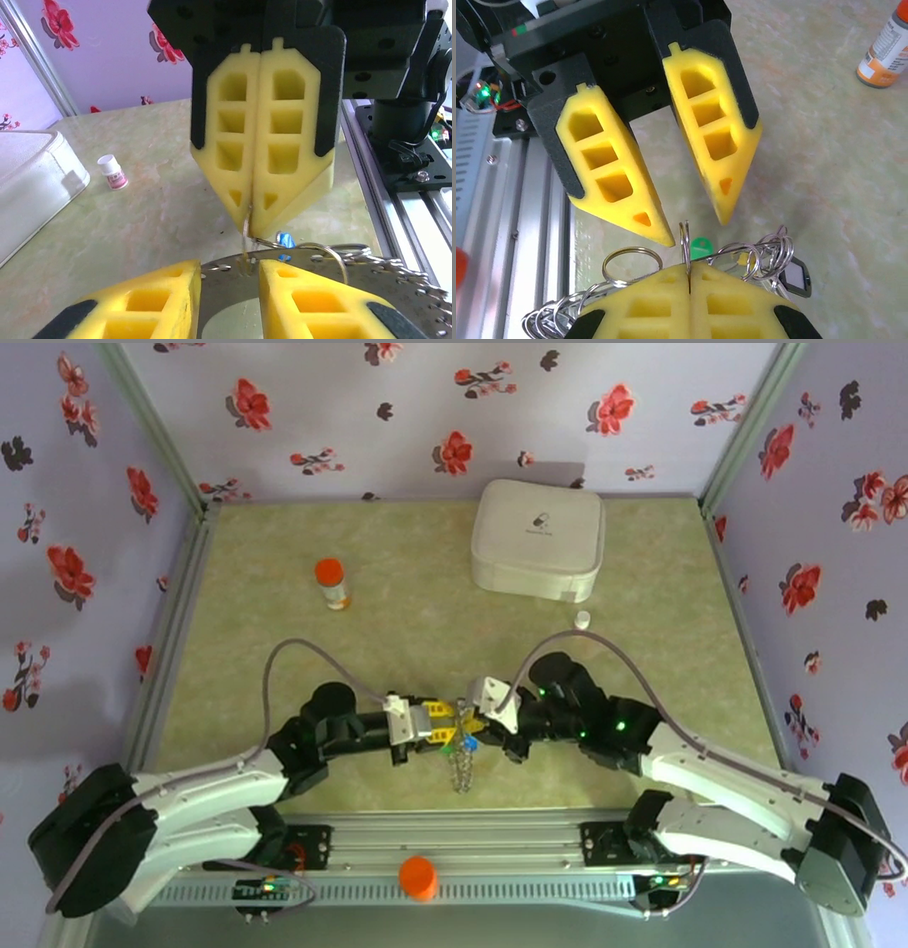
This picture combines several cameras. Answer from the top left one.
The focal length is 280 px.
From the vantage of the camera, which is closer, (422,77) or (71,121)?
(422,77)

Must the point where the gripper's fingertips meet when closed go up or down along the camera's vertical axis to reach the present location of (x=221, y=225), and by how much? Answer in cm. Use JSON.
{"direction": "down", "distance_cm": 3.6}

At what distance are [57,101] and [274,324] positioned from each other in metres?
0.894

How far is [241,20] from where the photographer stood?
0.329 feet

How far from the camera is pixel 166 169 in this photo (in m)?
0.450

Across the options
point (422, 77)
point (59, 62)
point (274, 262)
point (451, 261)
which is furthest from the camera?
point (59, 62)

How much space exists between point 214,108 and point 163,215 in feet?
0.938

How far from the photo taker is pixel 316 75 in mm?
86

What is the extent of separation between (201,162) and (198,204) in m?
0.269

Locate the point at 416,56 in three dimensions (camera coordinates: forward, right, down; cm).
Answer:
(27.1, 18.7, -11.2)

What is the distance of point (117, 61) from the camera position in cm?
71.1

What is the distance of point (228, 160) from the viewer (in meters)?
0.104

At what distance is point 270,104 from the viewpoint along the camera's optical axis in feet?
0.298

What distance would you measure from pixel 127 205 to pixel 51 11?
0.575 m

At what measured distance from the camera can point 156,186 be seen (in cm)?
41.7

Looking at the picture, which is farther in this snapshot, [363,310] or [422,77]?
[422,77]

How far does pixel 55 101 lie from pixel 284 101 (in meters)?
0.867

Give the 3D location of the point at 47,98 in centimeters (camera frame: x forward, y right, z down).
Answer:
(75.9, -49.2, -19.5)

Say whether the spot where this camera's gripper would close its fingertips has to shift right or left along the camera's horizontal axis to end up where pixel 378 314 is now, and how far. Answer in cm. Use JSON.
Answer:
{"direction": "right", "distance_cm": 3.2}

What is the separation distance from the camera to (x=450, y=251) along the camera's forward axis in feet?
0.799

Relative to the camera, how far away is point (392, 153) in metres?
0.346

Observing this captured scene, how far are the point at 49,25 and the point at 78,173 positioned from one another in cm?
47.8

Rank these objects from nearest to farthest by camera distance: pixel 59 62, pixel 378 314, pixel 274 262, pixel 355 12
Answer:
pixel 378 314
pixel 274 262
pixel 355 12
pixel 59 62

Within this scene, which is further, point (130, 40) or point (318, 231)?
point (130, 40)

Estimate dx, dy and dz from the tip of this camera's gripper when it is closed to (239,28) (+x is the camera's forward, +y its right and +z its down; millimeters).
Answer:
(4, 4, -81)

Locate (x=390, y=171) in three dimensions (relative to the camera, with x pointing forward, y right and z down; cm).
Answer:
(32.5, 19.4, 0.2)

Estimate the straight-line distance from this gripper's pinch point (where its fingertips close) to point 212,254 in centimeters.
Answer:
21.2
